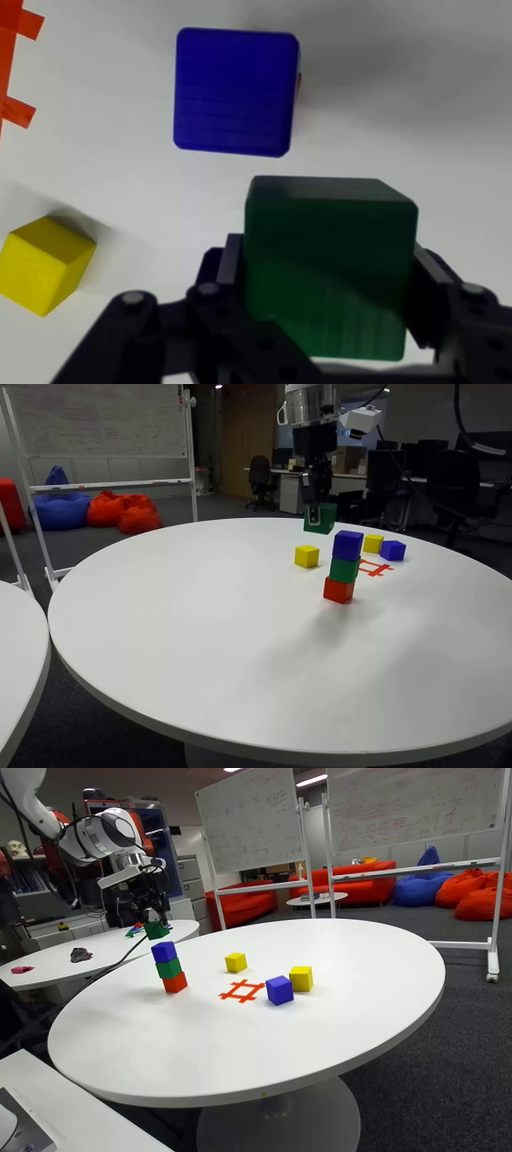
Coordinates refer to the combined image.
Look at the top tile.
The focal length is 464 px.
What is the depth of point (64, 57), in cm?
35.0
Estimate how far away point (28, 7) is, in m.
0.35
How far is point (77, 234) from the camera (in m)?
0.38
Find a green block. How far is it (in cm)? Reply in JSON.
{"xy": [321, 245], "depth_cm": 14.1}
